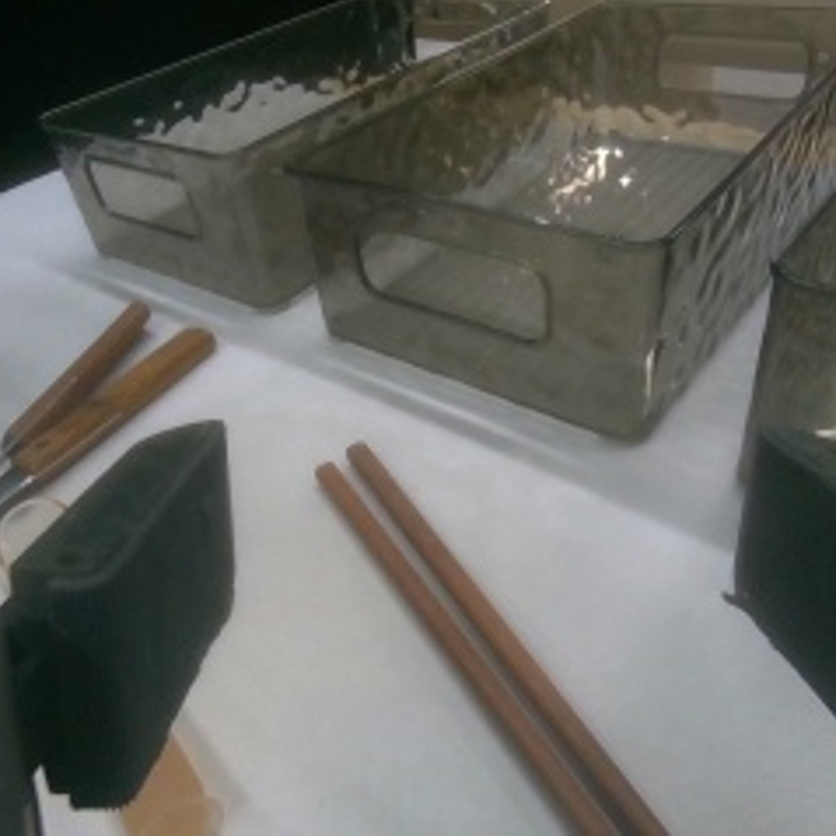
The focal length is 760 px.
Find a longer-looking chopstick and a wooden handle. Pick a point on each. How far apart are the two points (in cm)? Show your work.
Longer-looking chopstick: at (624, 802), depth ~ 16.9 cm
Wooden handle: at (152, 376), depth ~ 31.0 cm
Offset in the image plane ~ 18.5 cm
Depth offset = 31.0 - 16.9 = 14.1 cm
Total distance = sqrt(offset in the image plane**2 + depth offset**2) = sqrt(18.5**2 + 14.1**2) = 23.3 cm
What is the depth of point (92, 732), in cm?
6.7
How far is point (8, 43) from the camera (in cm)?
55.9
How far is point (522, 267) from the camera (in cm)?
24.1
